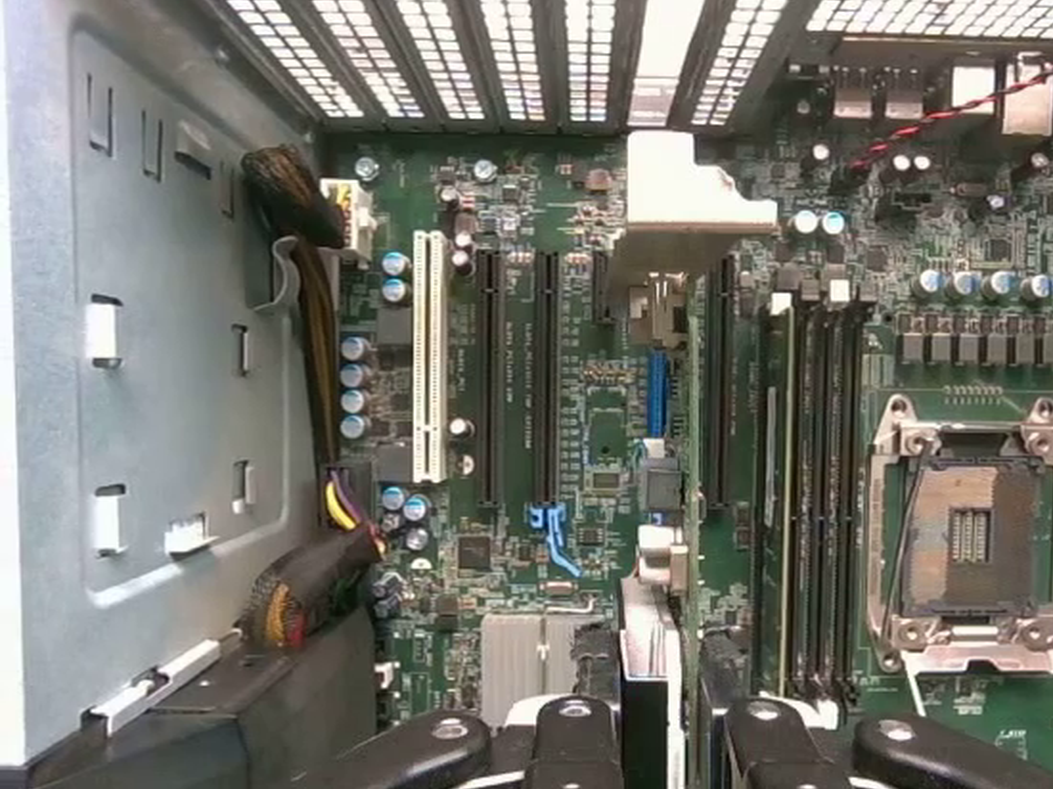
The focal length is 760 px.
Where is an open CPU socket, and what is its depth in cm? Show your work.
Pixel: (967, 529)
Endpoints: (968, 424), (968, 665)
Span in the image = 665 - 424 = 241 px
True span ≈ 8.7 cm
Depth = focal length * true span / span in the image = 760 * 8.7 / 241 = 27.4 cm
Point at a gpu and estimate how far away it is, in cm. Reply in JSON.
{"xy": [651, 701], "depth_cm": 12.7}
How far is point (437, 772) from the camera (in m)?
0.092
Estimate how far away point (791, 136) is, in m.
0.270
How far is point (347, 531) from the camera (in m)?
0.218
